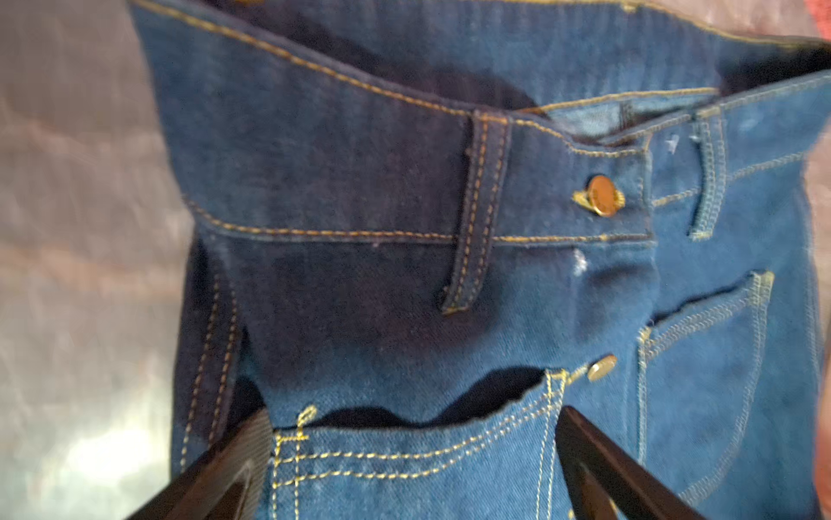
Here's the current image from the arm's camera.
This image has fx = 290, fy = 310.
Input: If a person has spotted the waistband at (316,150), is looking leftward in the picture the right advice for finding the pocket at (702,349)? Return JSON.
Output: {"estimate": "no"}
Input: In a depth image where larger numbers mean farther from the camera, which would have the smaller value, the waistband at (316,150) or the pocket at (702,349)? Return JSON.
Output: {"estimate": "the waistband"}
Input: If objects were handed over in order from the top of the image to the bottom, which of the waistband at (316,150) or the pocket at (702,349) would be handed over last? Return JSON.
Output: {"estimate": "the pocket"}
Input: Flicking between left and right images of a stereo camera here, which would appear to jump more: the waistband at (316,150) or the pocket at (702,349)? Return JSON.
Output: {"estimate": "the waistband"}
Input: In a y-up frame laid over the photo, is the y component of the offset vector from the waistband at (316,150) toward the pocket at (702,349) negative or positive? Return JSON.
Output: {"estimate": "negative"}
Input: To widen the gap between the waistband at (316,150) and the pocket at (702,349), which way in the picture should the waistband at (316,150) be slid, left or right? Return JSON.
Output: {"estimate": "left"}
